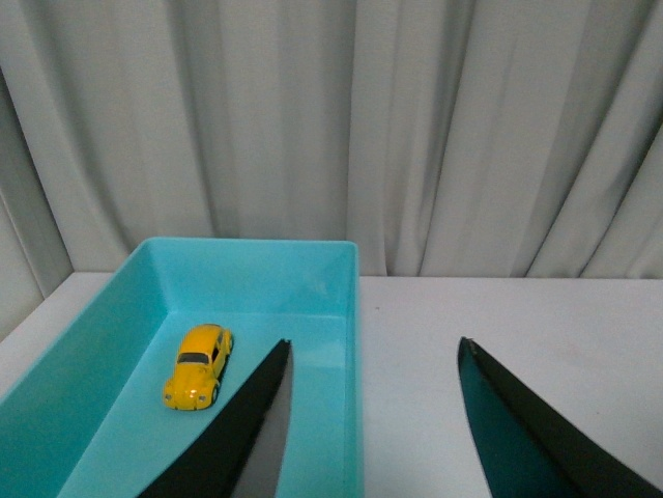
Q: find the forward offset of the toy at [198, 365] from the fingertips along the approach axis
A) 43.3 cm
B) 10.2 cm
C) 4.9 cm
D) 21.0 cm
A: D) 21.0 cm
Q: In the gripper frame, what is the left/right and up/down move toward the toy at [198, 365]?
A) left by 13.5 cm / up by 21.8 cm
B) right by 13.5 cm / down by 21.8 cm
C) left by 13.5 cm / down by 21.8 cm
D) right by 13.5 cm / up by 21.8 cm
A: C) left by 13.5 cm / down by 21.8 cm
